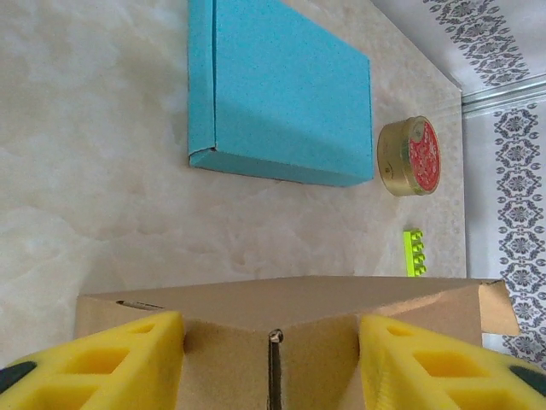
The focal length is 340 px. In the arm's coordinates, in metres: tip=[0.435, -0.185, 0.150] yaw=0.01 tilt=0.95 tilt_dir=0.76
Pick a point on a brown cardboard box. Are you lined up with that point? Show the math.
Brown cardboard box: pixel (234, 369)
Going straight down, the gripper lands at: (270, 330)
Error right in the image: about -0.015 m
Error up in the image: about -0.007 m
Image right, in the arm's axes = (cos(yaw), sin(yaw)) = (cos(0.01), sin(0.01)) = (1.000, 0.010)
Image up, in the arm's axes = (-sin(yaw), cos(yaw)) = (-0.010, 1.000)
Move = error right * image right + error up * image up = -0.015 * (1.000, 0.010) + (-0.007) * (-0.010, 1.000) = (-0.015, -0.007) m
New position = tip + move = (0.435, -0.185) + (-0.015, -0.007) = (0.420, -0.192) m
Distance to move = sqrt((-0.015)^2 + (-0.007)^2) = 0.017 m
Lined up (within 0.02 m)? 0.017 < 0.02, so yes
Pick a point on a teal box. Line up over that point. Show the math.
Teal box: pixel (279, 104)
Going straight down, the gripper lands at: (270, 330)
Error right in the image: about 0.106 m
Error up in the image: about 0.131 m
Image right, in the arm's axes = (cos(yaw), sin(yaw)) = (cos(0.01), sin(0.01)) = (1.000, 0.010)
Image up, in the arm's axes = (-sin(yaw), cos(yaw)) = (-0.010, 1.000)
Move = error right * image right + error up * image up = 0.106 * (1.000, 0.010) + 0.131 * (-0.010, 1.000) = (0.105, 0.132) m
New position = tip + move = (0.435, -0.185) + (0.105, 0.132) = (0.540, -0.053) m
Distance to move = sqrt(0.105^2 + 0.132^2) = 0.169 m
Lined up already (within 0.02 m)? 0.169 >= 0.02, so no
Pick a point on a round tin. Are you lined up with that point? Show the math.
Round tin: pixel (408, 149)
Going straight down, the gripper lands at: (270, 330)
Error right in the image: about 0.308 m
Error up in the image: about 0.138 m
Image right, in the arm's axes = (cos(yaw), sin(yaw)) = (cos(0.01), sin(0.01)) = (1.000, 0.010)
Image up, in the arm's axes = (-sin(yaw), cos(yaw)) = (-0.010, 1.000)
Move = error right * image right + error up * image up = 0.308 * (1.000, 0.010) + 0.138 * (-0.010, 1.000) = (0.307, 0.141) m
New position = tip + move = (0.435, -0.185) + (0.307, 0.141) = (0.742, -0.044) m
Distance to move = sqrt(0.307^2 + 0.141^2) = 0.338 m
Lined up (within 0.02 m)? 0.338 >= 0.02, so no
